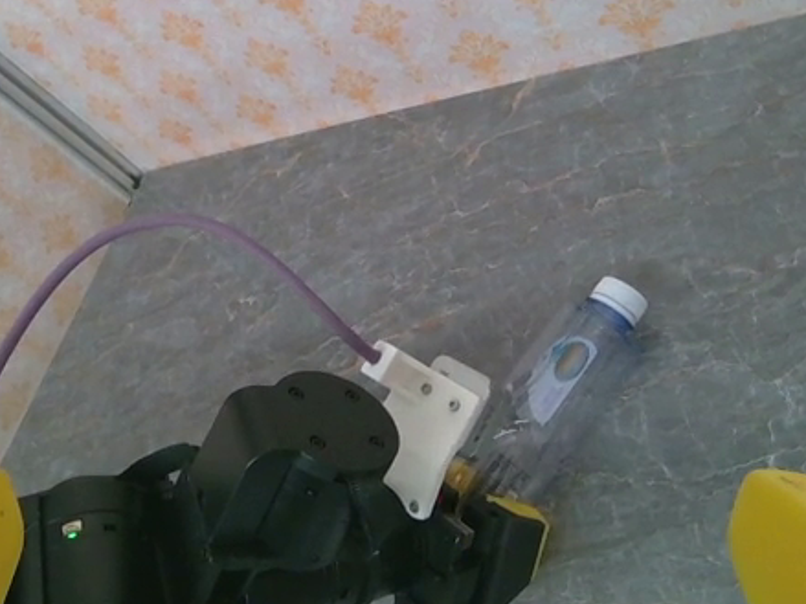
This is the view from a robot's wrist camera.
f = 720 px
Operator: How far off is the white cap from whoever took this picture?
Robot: 43.3 centimeters
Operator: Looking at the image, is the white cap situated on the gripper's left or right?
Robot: Right
